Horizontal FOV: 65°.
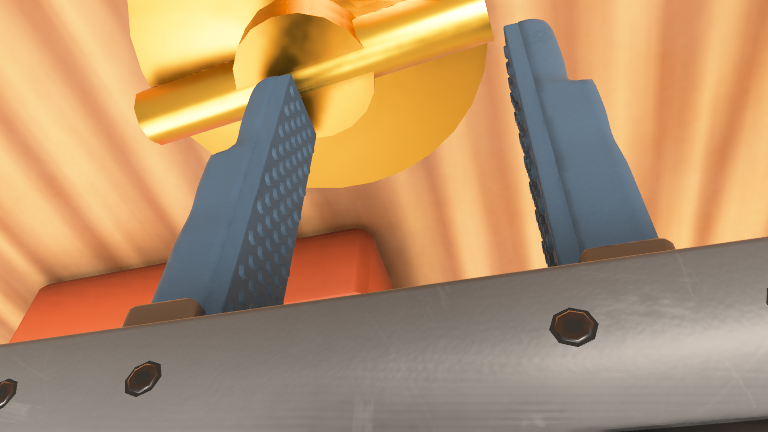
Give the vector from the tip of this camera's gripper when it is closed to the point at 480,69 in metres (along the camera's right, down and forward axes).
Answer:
(0.022, -0.007, 0.014)

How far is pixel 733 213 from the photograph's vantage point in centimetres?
32.7

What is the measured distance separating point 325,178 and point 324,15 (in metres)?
0.06

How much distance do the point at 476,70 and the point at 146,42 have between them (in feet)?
0.29

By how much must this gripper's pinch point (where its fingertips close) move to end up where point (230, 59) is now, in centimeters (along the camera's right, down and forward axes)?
(-4.6, -0.9, 1.0)

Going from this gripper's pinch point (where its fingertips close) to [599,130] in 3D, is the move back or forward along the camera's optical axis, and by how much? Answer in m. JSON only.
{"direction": "back", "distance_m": 0.048}

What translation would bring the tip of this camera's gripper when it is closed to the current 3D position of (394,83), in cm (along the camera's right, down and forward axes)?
(-0.2, -0.3, 1.4)

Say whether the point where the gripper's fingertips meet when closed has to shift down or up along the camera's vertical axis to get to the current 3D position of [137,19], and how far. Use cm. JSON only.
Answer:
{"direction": "up", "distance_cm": 1.8}

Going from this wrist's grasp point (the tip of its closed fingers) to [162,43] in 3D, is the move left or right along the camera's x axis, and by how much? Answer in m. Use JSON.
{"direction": "left", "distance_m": 0.064}

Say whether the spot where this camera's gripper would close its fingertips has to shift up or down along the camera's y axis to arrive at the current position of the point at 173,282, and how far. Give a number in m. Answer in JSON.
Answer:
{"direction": "down", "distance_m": 0.045}

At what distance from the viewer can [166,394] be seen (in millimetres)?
70

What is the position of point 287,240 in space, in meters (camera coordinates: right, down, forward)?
(-0.021, 0.005, 0.129)

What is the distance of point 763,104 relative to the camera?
11.00 inches

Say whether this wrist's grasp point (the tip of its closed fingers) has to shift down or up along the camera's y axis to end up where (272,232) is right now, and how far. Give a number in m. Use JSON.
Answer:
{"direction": "down", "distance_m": 0.037}

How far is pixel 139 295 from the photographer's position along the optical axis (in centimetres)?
34.3

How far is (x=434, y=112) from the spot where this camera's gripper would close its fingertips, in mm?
25

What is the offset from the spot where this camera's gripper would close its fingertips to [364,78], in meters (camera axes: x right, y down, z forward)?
(-0.010, -0.002, 0.001)

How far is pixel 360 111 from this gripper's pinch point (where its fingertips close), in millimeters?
15

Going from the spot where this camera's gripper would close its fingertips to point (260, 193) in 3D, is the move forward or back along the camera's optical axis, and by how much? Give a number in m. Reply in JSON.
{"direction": "back", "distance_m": 0.032}

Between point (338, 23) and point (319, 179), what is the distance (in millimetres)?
61
